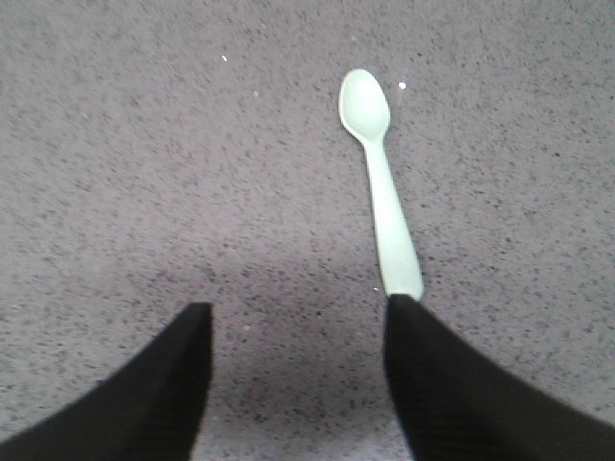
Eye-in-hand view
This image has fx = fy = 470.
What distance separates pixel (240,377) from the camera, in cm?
Depth: 26.2 cm.
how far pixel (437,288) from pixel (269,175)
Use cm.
Looks like 12.6 cm.
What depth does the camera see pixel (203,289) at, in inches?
11.1 in from the camera.
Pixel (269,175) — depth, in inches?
Around 12.3 in.
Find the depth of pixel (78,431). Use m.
I'd say 0.066 m.
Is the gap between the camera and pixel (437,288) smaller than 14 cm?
no
